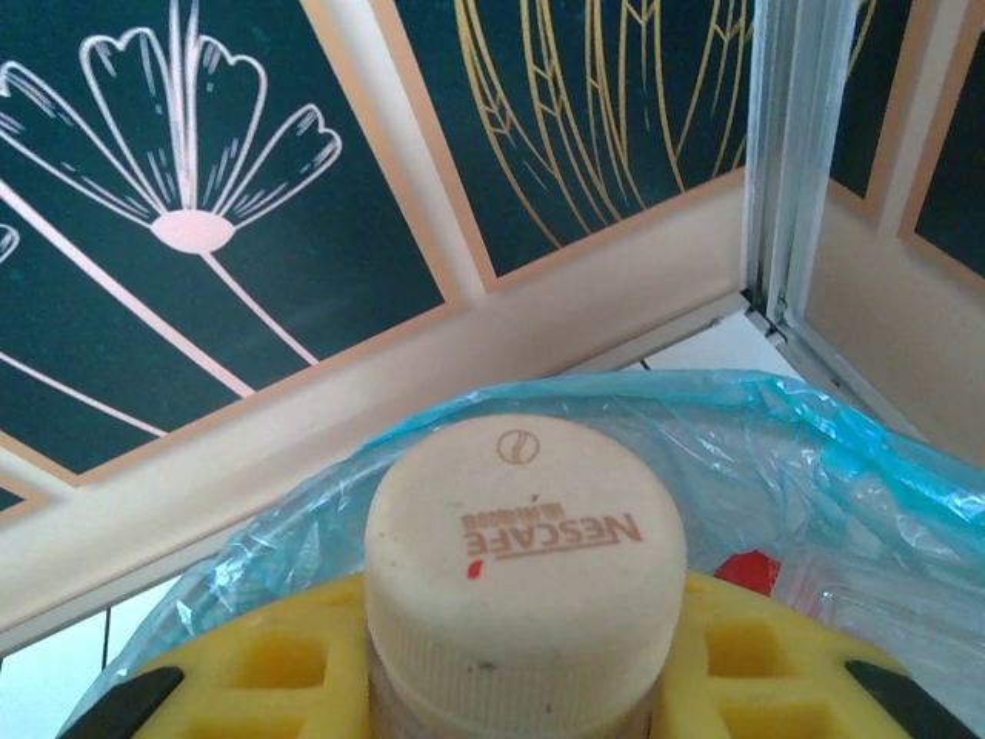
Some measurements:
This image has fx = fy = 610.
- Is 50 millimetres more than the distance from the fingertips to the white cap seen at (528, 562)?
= yes
